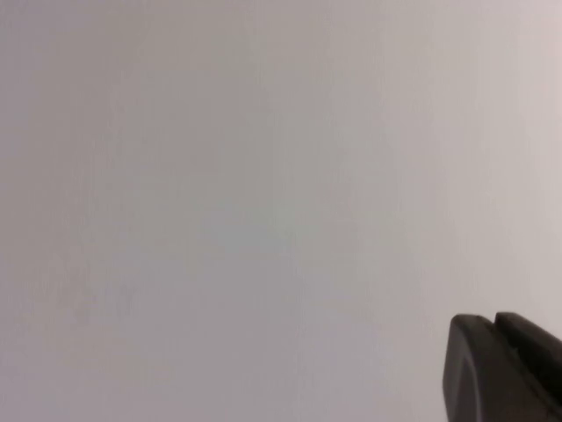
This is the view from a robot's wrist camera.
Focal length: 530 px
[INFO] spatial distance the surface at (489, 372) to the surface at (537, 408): 12 mm
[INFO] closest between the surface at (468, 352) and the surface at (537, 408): the surface at (537, 408)
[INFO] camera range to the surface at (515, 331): 103 mm
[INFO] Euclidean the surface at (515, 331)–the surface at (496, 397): 27 mm
